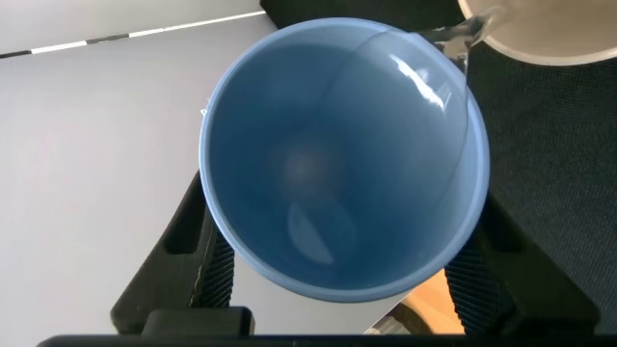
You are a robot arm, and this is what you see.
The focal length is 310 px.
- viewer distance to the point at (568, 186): 212 millimetres
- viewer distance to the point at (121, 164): 332 millimetres
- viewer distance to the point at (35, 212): 290 millimetres
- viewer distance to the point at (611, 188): 194 millimetres
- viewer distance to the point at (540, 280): 70 millimetres
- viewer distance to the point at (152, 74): 375 millimetres
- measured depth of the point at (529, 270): 72 millimetres
